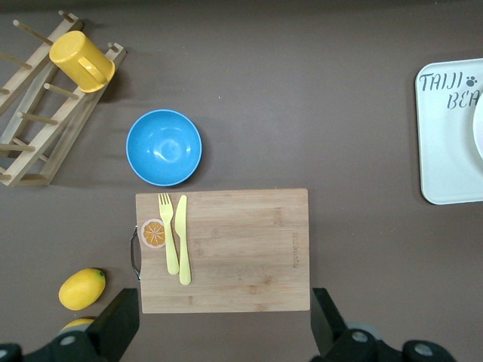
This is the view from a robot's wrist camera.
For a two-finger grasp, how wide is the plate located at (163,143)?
13.2 cm.
